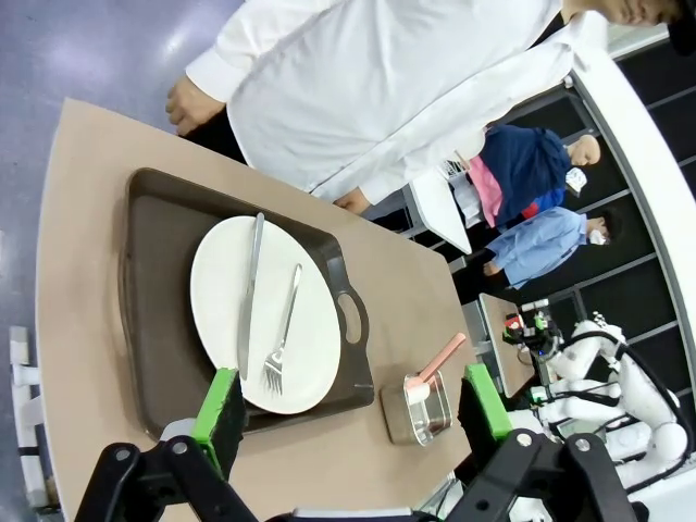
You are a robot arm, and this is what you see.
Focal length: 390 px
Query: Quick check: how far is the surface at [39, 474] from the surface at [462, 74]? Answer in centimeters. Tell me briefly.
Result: Roughly 130.3 cm in a straight line.
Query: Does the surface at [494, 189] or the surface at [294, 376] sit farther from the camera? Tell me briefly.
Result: the surface at [494, 189]
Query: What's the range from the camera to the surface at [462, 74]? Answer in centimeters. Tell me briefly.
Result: The surface at [462, 74] sits about 56.6 cm away.
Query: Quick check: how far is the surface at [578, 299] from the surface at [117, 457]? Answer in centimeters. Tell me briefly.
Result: Approximately 473.4 cm.
